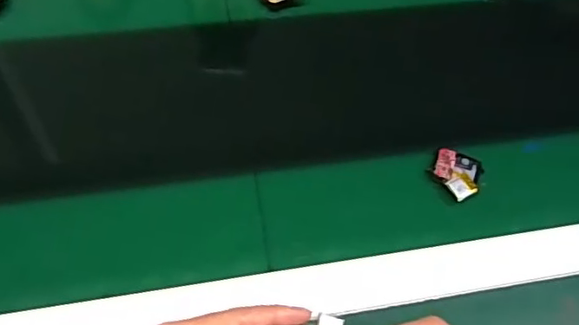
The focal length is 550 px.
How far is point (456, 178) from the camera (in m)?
0.495
